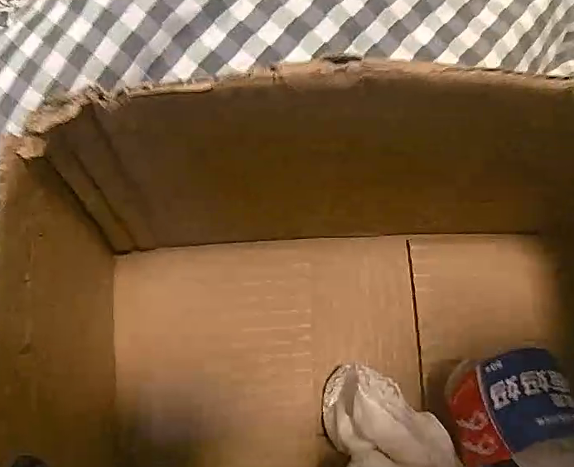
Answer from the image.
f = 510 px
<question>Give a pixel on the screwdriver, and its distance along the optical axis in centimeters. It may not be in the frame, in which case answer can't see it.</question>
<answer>can't see it</answer>
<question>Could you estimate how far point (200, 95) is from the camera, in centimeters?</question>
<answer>About 13.7 cm.</answer>
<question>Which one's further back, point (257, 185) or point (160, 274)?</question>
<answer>The farther one is point (160, 274).</answer>
